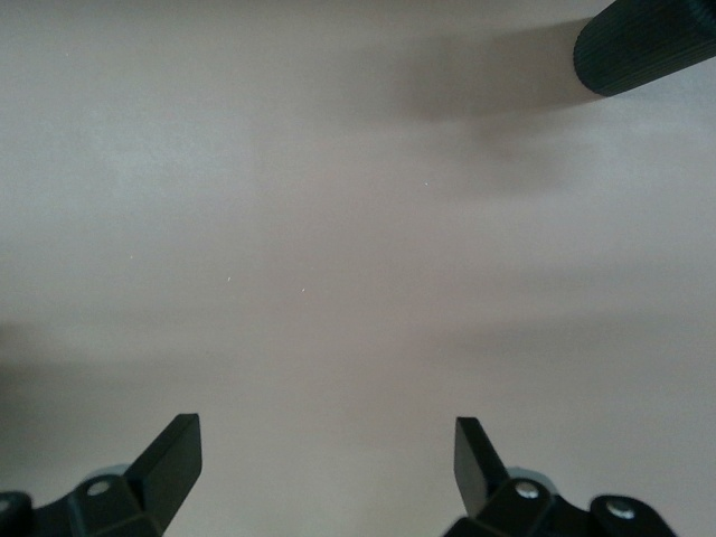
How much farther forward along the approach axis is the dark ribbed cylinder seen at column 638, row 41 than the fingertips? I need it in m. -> 0.252 m.
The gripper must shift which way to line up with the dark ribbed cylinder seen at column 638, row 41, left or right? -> Right.
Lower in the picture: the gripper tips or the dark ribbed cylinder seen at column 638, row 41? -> The gripper tips.
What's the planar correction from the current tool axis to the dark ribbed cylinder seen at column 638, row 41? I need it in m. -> Right 0.265 m / up 0.239 m.
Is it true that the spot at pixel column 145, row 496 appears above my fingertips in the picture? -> No.
